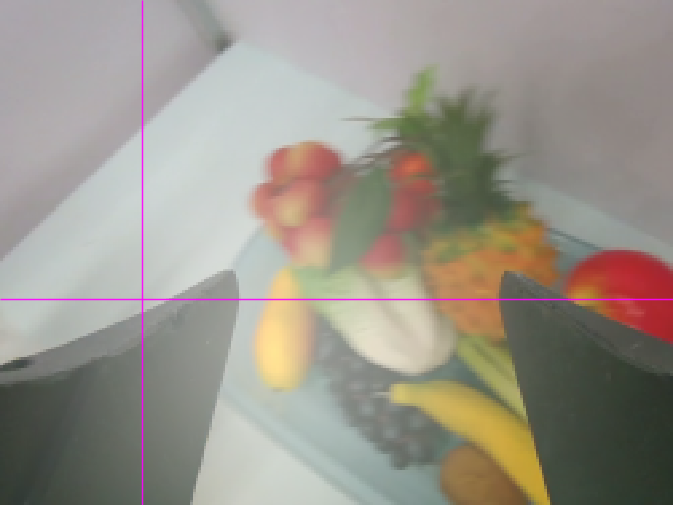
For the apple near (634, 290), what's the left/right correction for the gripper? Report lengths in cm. Right 16.2 cm
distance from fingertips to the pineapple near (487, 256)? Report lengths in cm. 17.7 cm
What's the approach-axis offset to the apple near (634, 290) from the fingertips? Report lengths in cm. 6.4 cm
